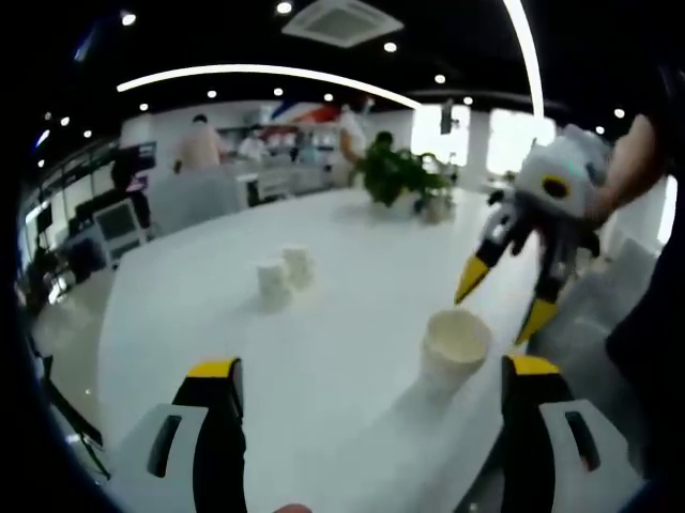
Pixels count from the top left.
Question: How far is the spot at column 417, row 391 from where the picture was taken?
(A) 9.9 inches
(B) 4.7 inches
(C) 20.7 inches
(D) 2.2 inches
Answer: A

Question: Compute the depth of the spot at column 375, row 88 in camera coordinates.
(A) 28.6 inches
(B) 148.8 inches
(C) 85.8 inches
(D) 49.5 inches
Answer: B

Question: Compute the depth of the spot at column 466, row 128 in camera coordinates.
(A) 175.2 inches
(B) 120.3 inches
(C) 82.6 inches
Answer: A

